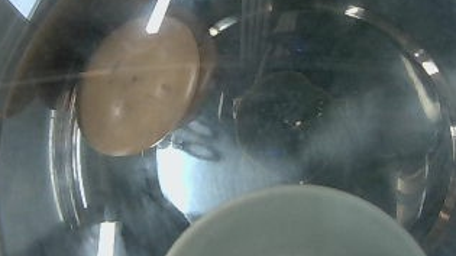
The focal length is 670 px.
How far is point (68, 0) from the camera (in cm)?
21.8
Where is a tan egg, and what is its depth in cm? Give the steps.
Location: (136, 87)
Edges: (108, 153), (169, 18)
Span in pixels = √((169 − 108)² + (153 − 18)²) = 148 px
True span ≈ 5.7 cm
Depth = focal length × true span ÷ span in pixels = 670 × 5.7 ÷ 148 = 25.8 cm
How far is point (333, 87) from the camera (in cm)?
27.2
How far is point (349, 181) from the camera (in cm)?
27.7
